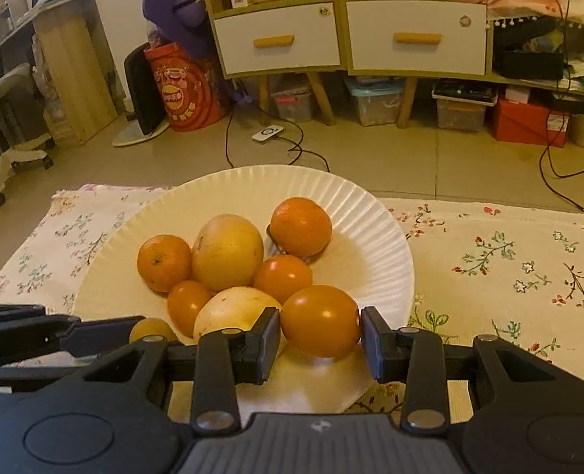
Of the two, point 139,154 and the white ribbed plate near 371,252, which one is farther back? Point 139,154
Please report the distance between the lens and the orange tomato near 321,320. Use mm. 135 millimeters
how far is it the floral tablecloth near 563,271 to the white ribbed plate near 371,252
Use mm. 138 millimeters
